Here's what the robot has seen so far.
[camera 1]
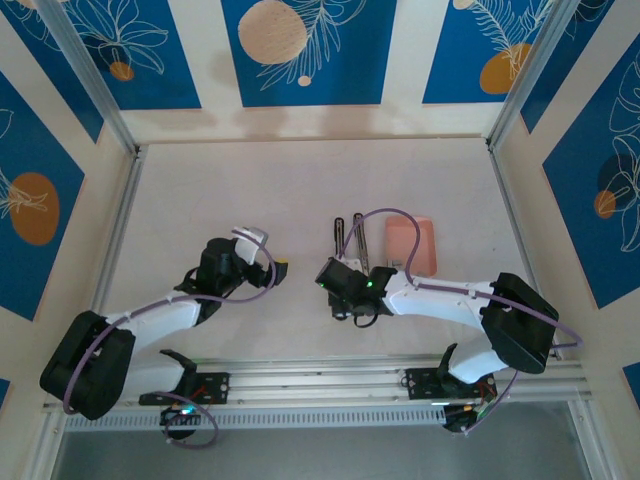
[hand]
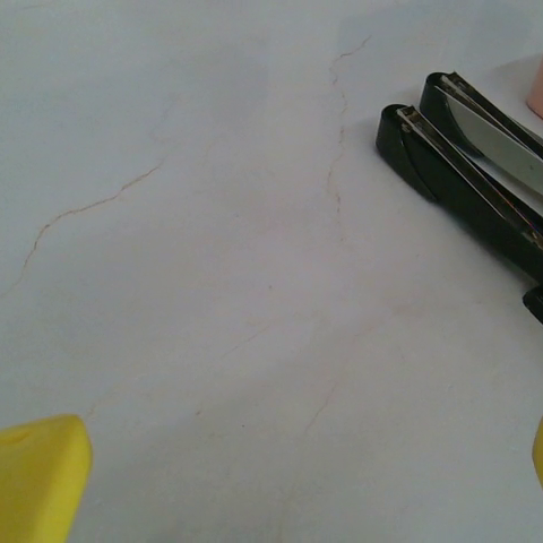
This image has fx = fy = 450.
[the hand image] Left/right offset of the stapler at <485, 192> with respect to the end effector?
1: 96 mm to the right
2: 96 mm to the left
1
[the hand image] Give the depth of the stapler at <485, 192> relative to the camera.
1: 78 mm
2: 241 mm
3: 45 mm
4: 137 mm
2
